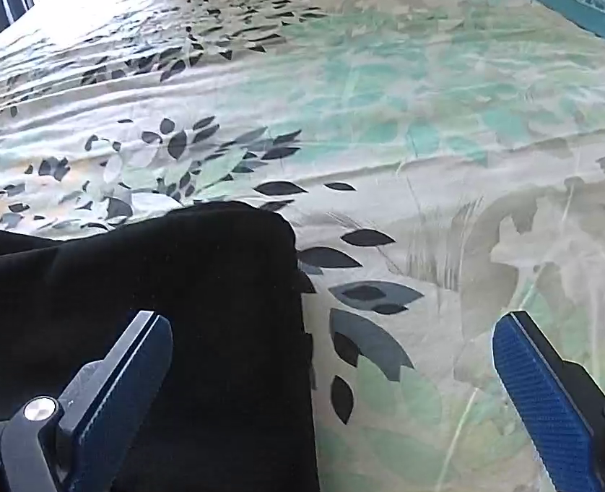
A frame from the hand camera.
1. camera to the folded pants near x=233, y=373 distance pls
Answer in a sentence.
The z-distance from the camera to the folded pants near x=233, y=373 is 18.9 cm.
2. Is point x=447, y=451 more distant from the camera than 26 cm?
nope
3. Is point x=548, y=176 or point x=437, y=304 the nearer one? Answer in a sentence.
Of point x=548, y=176 and point x=437, y=304, the one in front from the camera's view is point x=437, y=304.
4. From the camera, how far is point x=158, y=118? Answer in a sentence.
Point x=158, y=118 sits 45.1 cm from the camera.
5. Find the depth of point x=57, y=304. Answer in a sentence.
By my estimate, point x=57, y=304 is 21.8 cm from the camera.
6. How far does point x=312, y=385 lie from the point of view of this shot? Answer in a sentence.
Point x=312, y=385 sits 21.1 cm from the camera.
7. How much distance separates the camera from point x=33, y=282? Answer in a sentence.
Relative to the camera, point x=33, y=282 sits at a depth of 22.5 cm.
